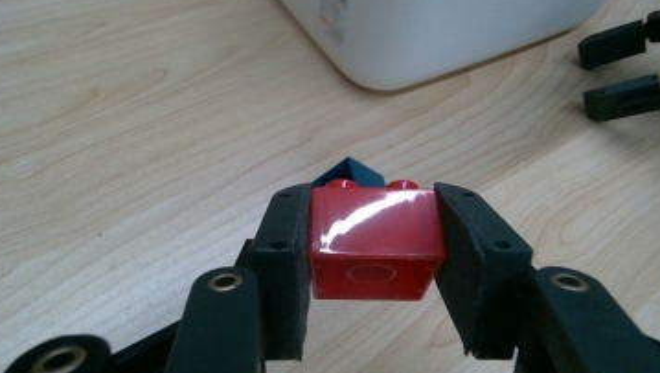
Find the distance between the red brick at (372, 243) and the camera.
Depth: 8.9 centimeters.

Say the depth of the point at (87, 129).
The depth is 22.3 centimeters.

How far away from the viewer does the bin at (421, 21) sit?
Depth: 21.2 centimeters.

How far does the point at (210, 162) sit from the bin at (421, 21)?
Approximately 13.6 centimeters.

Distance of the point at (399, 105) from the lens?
The point at (399, 105) sits about 26.1 centimeters away.

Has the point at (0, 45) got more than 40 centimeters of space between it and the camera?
No.

